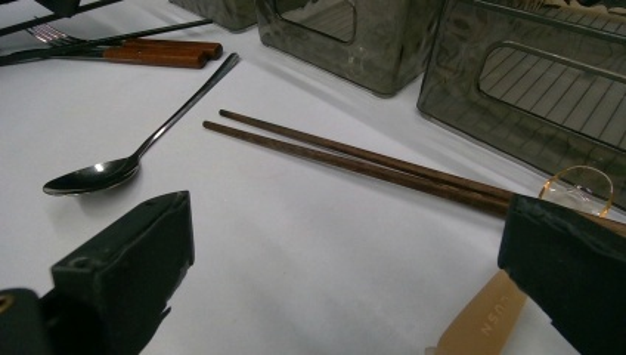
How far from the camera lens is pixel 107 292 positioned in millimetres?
55

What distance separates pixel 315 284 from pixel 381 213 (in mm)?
51

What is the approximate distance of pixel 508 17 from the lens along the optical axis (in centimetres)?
15.1

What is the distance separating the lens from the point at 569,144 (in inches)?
6.39

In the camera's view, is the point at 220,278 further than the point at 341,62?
No

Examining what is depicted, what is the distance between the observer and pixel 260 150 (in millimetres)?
206

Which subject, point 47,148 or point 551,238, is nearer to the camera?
point 551,238

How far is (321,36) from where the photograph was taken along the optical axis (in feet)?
0.797

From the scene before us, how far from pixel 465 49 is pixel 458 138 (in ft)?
0.179

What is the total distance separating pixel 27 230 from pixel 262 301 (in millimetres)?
140

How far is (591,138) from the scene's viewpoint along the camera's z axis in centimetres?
15.5

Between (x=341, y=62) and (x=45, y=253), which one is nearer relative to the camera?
(x=45, y=253)

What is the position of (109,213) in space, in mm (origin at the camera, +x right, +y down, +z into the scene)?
(-113, 20, 178)

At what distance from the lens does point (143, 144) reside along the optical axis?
21.5 cm

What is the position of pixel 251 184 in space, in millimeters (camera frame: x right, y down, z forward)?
(-35, 4, 187)

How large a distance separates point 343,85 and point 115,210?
0.579 ft

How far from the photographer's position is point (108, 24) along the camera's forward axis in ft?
1.178

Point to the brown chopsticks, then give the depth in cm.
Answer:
[355, 157], 19.7 cm
